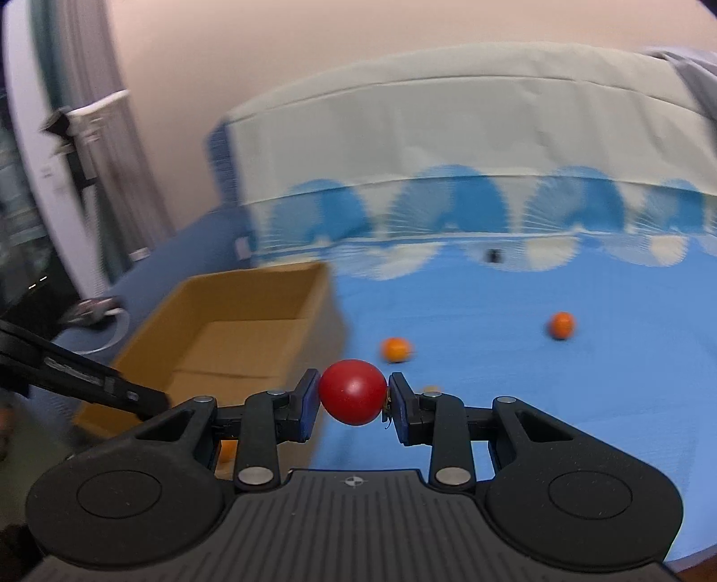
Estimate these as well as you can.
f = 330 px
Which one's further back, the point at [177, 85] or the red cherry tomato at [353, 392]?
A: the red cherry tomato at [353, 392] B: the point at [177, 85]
B: the point at [177, 85]
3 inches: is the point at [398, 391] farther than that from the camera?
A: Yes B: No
A: Yes
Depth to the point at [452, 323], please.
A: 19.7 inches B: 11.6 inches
A: 19.7 inches
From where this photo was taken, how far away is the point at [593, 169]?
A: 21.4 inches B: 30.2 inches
A: 21.4 inches
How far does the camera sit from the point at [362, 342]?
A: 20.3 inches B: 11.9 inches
A: 20.3 inches
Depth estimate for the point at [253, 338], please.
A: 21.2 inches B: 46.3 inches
A: 21.2 inches
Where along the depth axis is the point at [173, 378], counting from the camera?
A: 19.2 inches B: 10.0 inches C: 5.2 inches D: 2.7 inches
A: 19.2 inches
